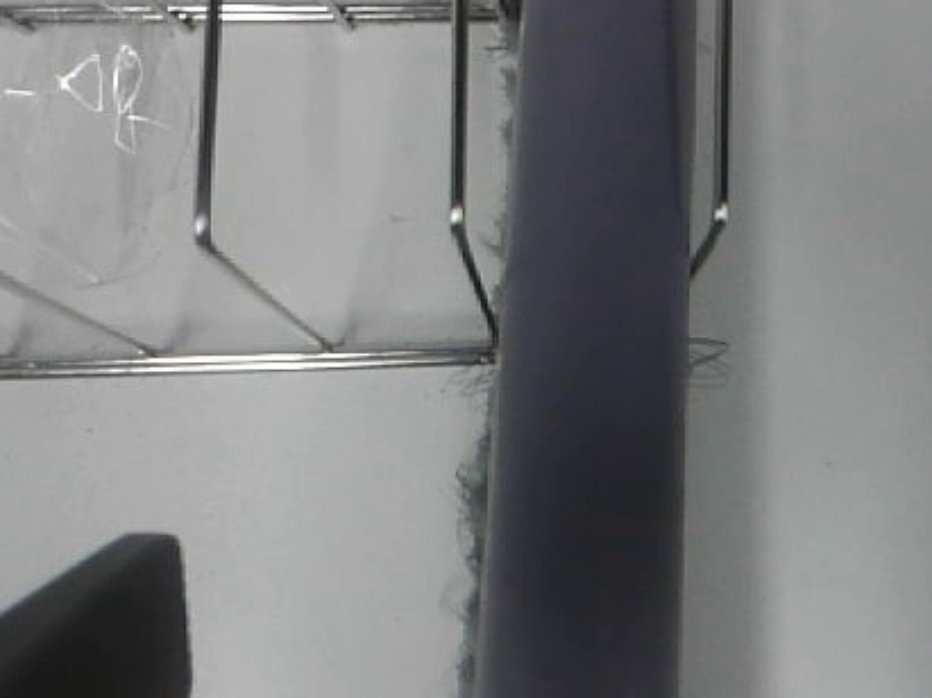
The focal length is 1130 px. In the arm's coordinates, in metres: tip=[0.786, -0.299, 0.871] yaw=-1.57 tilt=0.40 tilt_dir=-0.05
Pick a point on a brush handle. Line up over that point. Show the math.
Brush handle: pixel (588, 379)
Spot straight below the gripper: (585, 539)
Gap right in the picture ≈ 0.001 m
Gap up in the picture ≈ 0.023 m
Picture right, in the arm's axes = (cos(yaw), sin(yaw)) = (cos(-1.57), sin(-1.57)) = (0.001, -1.000)
Picture up, in the arm's axes = (-sin(yaw), cos(yaw)) = (1.000, 0.001)
Move = gap right * picture right + gap up * picture up = 0.001 * (0.001, -1.000) + 0.023 * (1.000, 0.001) = (0.023, -0.001) m
Target = tip + move = (0.786, -0.299) + (0.023, -0.001) = (0.809, -0.300) m
Length of the move = sqrt(0.023^2 + (-0.001)^2) = 0.023 m
Lined up to begin with (within 0.02 m)? 0.023 >= 0.02, so no
